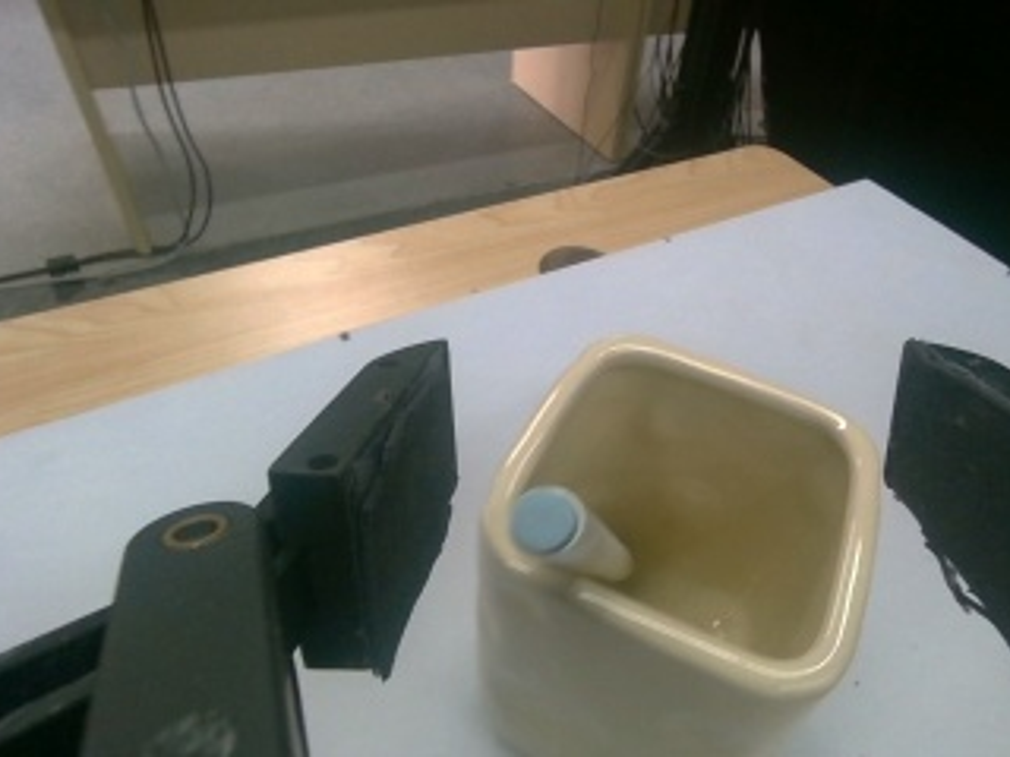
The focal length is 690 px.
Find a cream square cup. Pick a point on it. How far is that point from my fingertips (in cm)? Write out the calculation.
Where the fingertips would meet: at (664, 390), depth ≈ 11.2 cm
Cream square cup: at (673, 660), depth ≈ 13.0 cm
Ahead = object depth - fingertip depth = 13.0 - 11.2 = 1.8 cm
Right of the fingertips ≈ 0.4 cm
Down from the fingertips ≈ 5.2 cm
Straight-line distance = sqrt(ahead^2 + right^2 + down^2) = sqrt(1.8^2 + 0.4^2 + 5.2^2) = 5.5 cm
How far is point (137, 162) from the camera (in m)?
1.633
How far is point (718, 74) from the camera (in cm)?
147.1
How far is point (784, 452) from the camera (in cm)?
18.6
